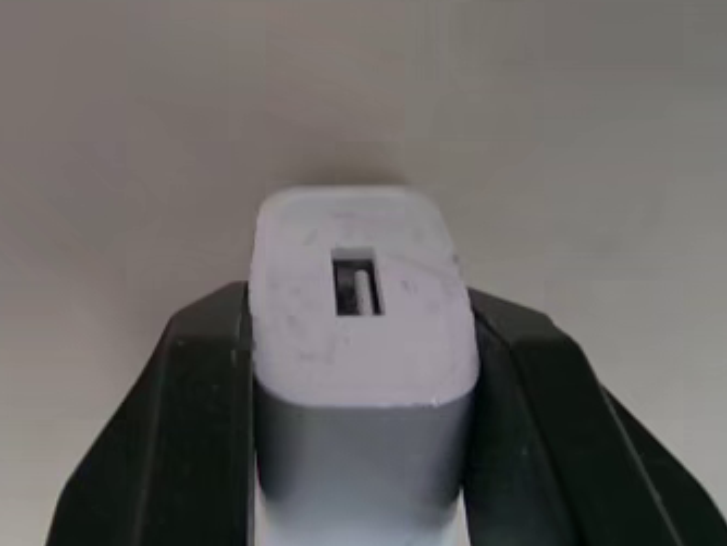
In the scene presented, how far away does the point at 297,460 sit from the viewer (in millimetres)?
84

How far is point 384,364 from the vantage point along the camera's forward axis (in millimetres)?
82

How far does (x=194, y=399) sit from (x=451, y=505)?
3.5 centimetres

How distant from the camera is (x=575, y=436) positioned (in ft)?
0.234

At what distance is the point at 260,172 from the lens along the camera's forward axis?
100 millimetres

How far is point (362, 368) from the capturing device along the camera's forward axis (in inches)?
3.22

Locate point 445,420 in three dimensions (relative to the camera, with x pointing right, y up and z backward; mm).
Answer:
(7, -14, -82)

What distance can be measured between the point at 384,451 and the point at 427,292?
17 mm

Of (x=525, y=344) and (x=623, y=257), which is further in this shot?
(x=623, y=257)

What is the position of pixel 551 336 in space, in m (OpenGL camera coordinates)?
(0.018, -0.006, -0.084)

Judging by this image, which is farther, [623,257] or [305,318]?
[623,257]

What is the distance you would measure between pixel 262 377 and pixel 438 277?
2.2 centimetres

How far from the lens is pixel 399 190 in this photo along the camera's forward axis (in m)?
0.099

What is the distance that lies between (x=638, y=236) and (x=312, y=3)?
0.159 feet

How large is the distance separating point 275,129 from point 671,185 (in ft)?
0.156

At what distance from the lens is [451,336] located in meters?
0.085

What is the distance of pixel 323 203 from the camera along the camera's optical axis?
0.323 ft

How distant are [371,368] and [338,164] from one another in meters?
0.028

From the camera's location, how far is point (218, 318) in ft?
0.276

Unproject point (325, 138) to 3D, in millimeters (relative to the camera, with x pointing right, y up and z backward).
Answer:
(-4, 15, -98)
